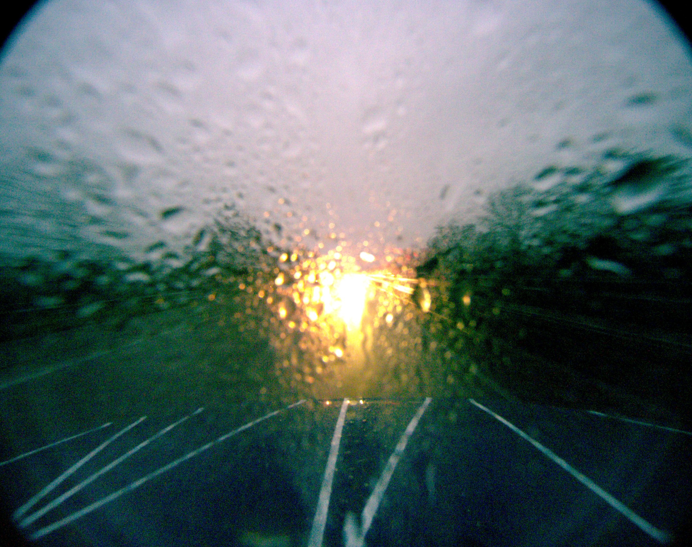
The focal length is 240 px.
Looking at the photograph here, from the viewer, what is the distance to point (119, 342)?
21.8 ft

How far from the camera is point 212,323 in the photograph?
8966 millimetres

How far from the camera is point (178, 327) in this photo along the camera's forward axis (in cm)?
845

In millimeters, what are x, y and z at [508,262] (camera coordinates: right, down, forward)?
(20816, -1749, 31422)

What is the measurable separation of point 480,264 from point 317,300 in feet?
107

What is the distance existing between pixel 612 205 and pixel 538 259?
8.12m

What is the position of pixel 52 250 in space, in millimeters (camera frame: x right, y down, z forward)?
(-13315, -1168, 10987)

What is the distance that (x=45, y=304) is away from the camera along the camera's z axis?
20660 millimetres

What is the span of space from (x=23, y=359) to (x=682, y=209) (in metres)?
31.7

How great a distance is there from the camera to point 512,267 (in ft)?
96.3

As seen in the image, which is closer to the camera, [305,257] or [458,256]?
[458,256]

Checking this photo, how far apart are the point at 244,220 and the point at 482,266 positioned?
35.8 meters

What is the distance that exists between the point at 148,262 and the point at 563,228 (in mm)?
56630

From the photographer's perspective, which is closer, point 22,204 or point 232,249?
point 22,204

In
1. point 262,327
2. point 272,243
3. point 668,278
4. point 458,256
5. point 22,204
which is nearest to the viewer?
point 262,327

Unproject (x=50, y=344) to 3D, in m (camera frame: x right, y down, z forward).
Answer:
(-8.10, 1.86, 6.63)

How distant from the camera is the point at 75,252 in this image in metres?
12.3

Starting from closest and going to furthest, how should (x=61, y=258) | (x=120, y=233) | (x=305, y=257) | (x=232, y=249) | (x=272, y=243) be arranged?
(x=61, y=258) < (x=120, y=233) < (x=232, y=249) < (x=272, y=243) < (x=305, y=257)

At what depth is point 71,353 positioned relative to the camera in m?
5.84

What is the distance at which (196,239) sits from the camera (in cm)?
3280

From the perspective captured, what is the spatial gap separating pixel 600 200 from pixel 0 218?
121ft

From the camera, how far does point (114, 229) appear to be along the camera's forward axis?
13.1 metres

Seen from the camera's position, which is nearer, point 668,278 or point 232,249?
point 668,278
